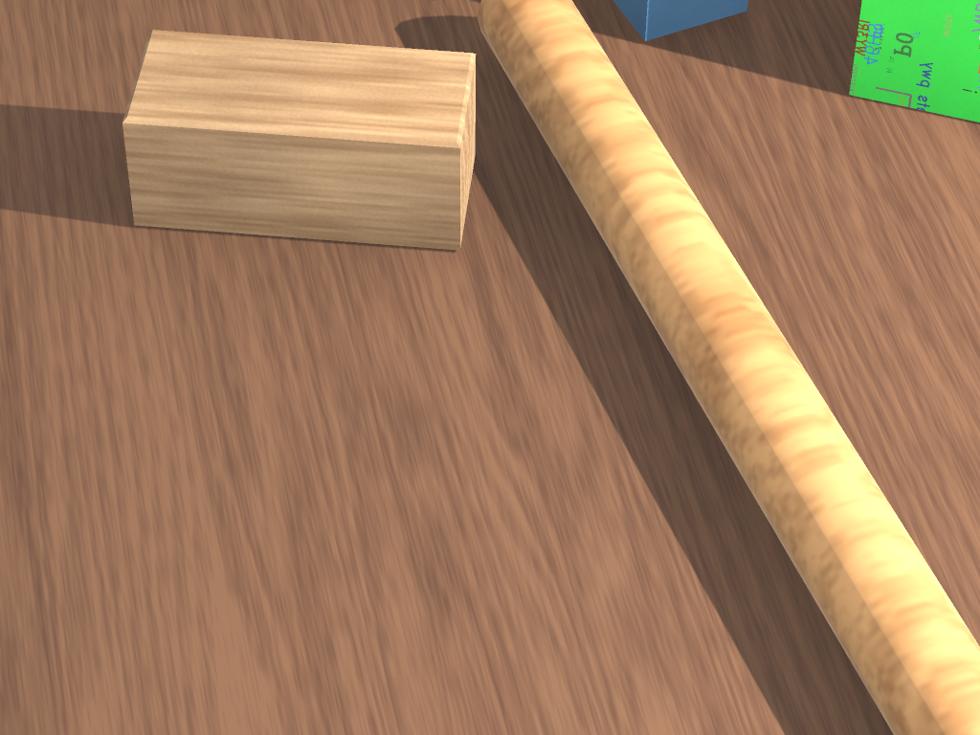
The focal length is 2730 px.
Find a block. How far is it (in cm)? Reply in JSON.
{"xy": [301, 139], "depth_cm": 66.1}
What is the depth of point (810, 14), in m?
0.75
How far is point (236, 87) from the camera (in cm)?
67.1
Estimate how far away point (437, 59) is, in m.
0.68
